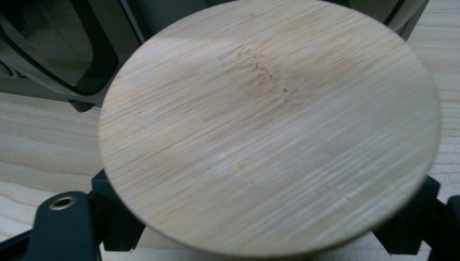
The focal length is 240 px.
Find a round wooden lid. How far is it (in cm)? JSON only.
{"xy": [268, 125], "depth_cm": 4.3}
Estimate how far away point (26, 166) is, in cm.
15.4
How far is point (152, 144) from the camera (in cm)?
4.5
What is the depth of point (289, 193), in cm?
3.6
